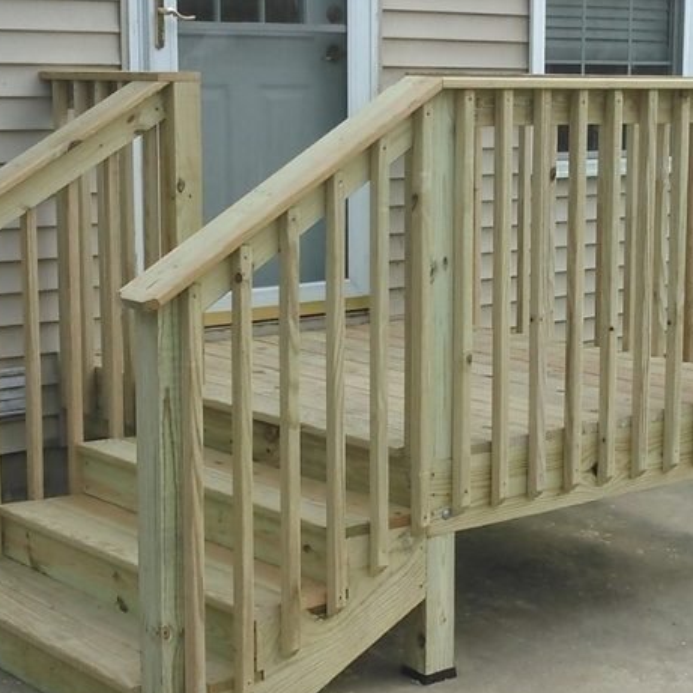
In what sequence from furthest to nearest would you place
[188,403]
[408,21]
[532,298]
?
[408,21]
[532,298]
[188,403]

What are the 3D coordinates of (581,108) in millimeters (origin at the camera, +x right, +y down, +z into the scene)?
(555, -562, 3759)

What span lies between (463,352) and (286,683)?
822mm

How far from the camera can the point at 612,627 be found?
4.09 metres

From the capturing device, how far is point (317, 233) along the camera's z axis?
17.6 feet

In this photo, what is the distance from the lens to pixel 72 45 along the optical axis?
183 inches

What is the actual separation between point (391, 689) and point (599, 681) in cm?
49

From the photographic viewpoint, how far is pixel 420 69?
5.44 metres

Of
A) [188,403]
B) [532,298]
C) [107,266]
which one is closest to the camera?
[188,403]

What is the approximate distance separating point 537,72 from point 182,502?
313cm

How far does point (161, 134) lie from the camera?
4.21m

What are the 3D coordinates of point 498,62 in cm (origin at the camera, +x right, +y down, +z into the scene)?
(54, -101, 567)

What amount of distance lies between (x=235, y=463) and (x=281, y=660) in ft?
1.53

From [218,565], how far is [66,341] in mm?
957

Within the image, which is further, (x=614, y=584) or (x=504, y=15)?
(x=504, y=15)

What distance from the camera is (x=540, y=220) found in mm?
3706

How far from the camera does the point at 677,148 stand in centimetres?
402

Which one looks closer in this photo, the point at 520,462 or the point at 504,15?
the point at 520,462

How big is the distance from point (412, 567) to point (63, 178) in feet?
4.49

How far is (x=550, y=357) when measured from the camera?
192 inches

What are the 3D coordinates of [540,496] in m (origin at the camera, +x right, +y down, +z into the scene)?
(0.47, 0.36, 3.86)

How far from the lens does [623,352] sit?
5.13 metres

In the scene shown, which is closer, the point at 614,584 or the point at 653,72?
the point at 614,584
